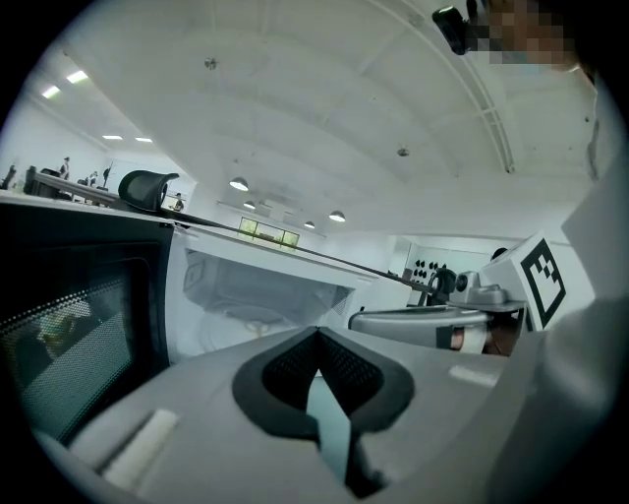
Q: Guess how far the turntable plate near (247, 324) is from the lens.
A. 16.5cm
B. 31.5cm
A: B. 31.5cm
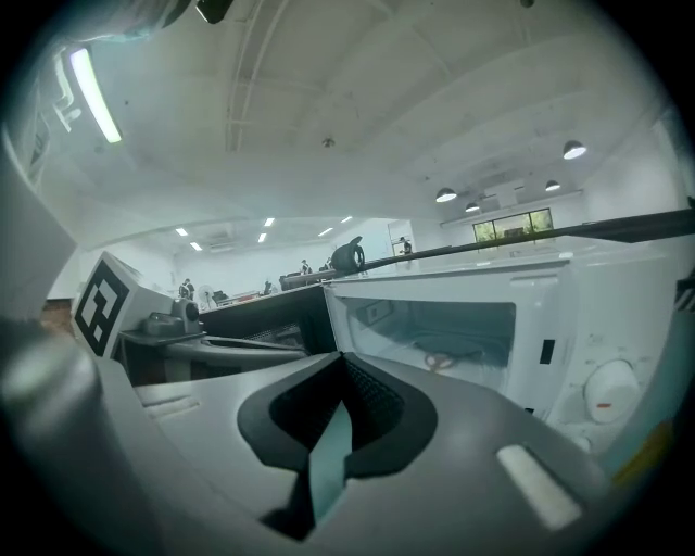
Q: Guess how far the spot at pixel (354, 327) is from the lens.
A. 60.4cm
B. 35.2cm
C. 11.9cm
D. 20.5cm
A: B. 35.2cm
